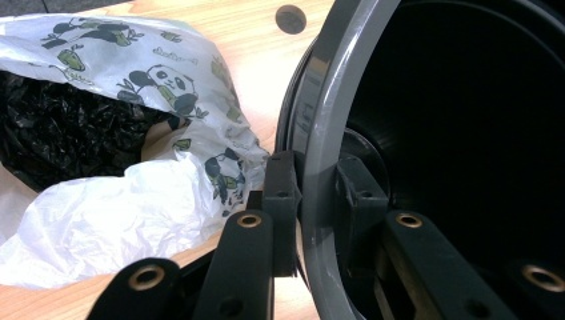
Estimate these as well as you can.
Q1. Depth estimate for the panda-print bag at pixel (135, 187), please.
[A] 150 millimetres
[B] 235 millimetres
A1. [B]

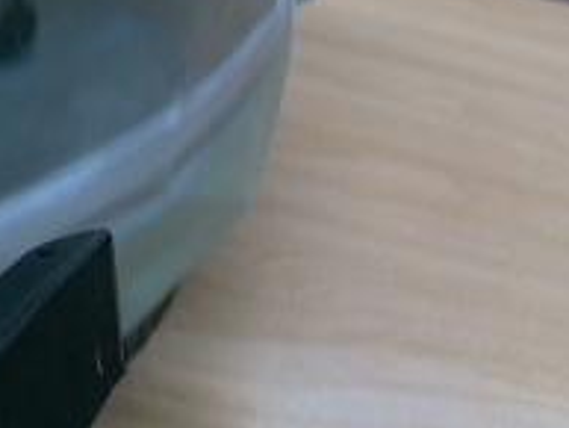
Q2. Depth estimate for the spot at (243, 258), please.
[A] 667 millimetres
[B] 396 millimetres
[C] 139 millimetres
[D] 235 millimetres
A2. [D]

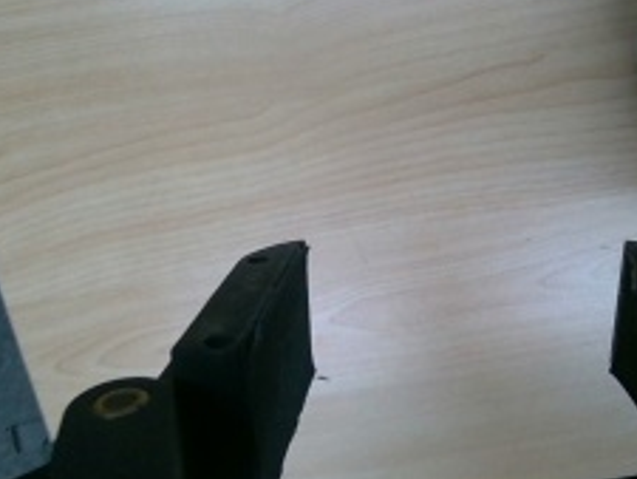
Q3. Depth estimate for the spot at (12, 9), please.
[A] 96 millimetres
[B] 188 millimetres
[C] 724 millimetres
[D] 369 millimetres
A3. [D]

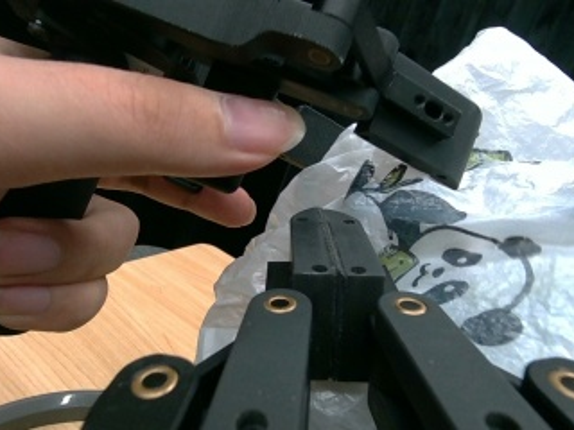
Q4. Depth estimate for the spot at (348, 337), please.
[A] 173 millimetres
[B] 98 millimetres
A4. [B]

